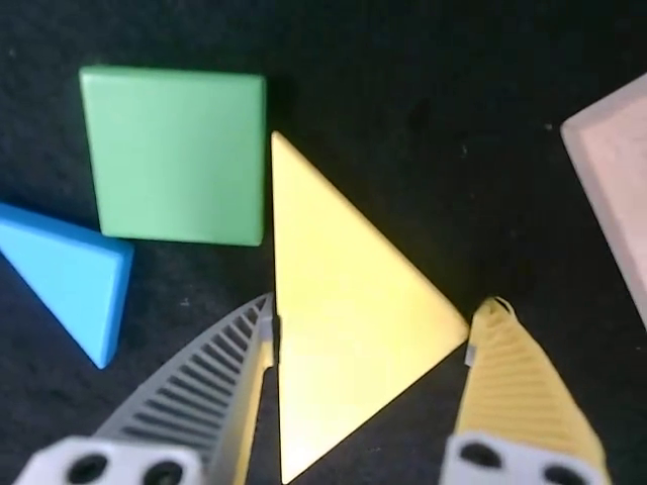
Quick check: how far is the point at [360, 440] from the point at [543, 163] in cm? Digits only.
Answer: 8.7
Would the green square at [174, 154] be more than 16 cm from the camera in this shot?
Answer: No
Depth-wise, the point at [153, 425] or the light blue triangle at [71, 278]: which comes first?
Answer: point at [153, 425]
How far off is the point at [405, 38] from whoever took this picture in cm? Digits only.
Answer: 8.7
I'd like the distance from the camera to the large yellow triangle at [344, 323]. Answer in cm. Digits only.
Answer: 11.1
